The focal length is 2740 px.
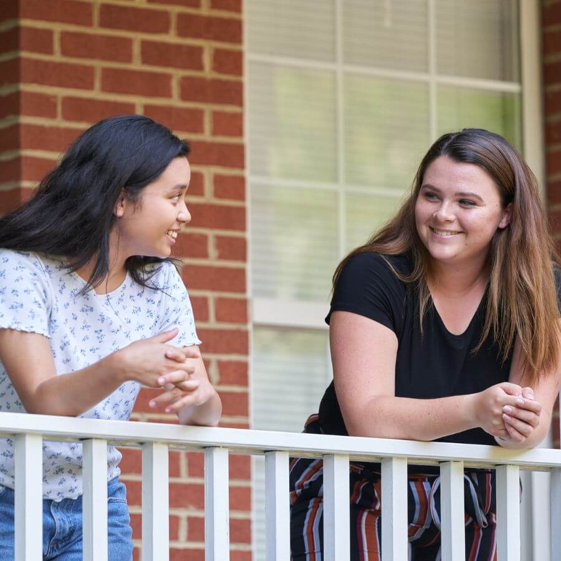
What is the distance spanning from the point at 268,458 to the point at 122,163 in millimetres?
746

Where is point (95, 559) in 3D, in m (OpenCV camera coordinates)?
(-0.36, 0.55, 5.37)

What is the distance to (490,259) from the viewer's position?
7.01 meters

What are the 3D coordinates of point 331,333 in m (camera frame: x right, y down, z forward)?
(0.12, 0.13, 6.61)

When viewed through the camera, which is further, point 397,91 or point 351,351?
point 397,91

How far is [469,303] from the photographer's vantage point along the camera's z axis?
6902 mm

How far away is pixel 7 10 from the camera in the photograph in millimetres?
9344

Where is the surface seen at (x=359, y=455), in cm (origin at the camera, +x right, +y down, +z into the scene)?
(17, 38, 595)

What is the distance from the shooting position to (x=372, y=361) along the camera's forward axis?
6.40m

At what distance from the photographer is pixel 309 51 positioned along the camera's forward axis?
10.6 m

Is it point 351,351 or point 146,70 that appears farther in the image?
point 146,70

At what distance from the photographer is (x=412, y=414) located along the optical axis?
613 centimetres

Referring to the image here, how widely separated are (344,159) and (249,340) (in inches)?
46.9

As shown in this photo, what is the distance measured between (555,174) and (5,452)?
543 centimetres

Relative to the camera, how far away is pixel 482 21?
11.2 metres

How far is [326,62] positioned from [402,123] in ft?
1.57

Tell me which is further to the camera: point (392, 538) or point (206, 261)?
point (206, 261)

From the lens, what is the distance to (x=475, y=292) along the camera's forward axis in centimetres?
693

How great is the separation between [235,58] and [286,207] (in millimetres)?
777

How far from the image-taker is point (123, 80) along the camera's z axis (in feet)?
31.2

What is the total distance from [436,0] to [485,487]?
460cm
